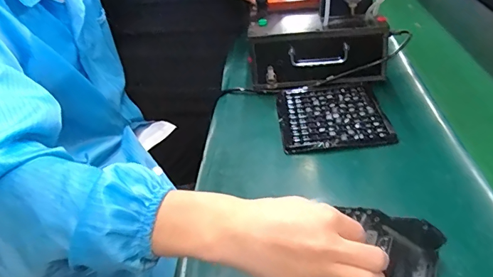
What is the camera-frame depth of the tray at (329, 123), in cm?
63.4
